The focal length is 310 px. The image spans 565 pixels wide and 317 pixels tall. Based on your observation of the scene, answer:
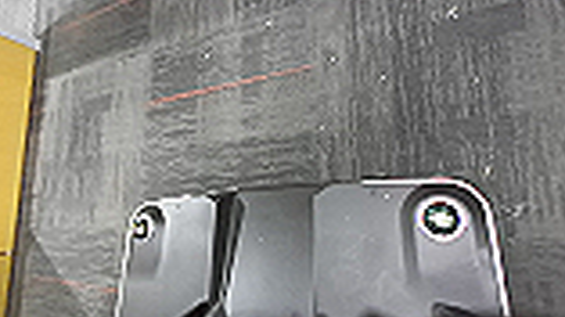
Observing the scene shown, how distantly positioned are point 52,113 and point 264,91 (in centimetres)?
105.4

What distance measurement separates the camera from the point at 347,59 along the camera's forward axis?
0.787m

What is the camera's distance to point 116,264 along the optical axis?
1.027 m

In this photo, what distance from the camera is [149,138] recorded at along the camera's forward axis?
1052mm

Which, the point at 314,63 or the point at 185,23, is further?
the point at 185,23

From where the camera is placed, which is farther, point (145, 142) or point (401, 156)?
point (145, 142)

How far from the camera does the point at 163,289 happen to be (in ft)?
1.855

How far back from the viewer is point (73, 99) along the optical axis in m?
1.275

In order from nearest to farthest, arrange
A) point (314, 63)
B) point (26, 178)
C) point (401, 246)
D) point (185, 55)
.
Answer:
point (401, 246) < point (314, 63) < point (185, 55) < point (26, 178)

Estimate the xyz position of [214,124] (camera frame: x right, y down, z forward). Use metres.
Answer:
(-0.205, -0.102, 0.939)

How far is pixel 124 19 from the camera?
120.1cm

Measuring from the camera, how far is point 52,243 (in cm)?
120.3

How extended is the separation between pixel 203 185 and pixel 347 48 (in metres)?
0.546

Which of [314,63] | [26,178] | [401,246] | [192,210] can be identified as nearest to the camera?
[401,246]

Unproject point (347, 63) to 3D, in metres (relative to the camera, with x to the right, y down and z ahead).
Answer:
(0.160, -0.235, 0.786)

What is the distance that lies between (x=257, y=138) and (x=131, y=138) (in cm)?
51.3

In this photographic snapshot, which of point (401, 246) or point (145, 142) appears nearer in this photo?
point (401, 246)

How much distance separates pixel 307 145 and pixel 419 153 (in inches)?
10.18

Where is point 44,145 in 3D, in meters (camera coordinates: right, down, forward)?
(-1.027, -0.055, 1.321)

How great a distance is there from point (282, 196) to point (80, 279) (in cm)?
97.9

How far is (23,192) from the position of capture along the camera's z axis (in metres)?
1.346

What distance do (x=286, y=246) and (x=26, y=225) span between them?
1.351 m

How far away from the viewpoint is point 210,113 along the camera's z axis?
953mm
